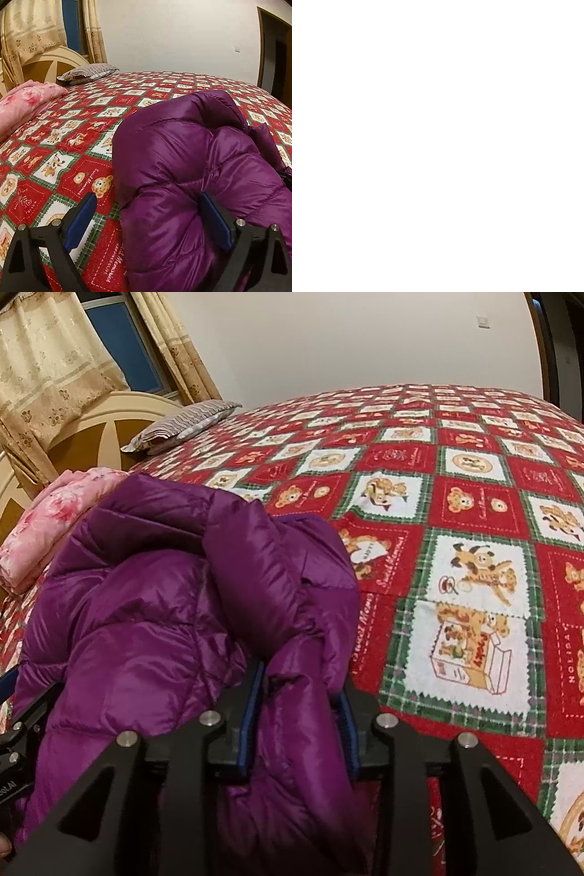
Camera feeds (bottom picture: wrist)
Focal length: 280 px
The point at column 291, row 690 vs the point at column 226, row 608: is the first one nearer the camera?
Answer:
Yes.
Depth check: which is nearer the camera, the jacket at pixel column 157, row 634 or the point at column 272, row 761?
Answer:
The point at column 272, row 761.
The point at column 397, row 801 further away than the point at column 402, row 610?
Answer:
No.
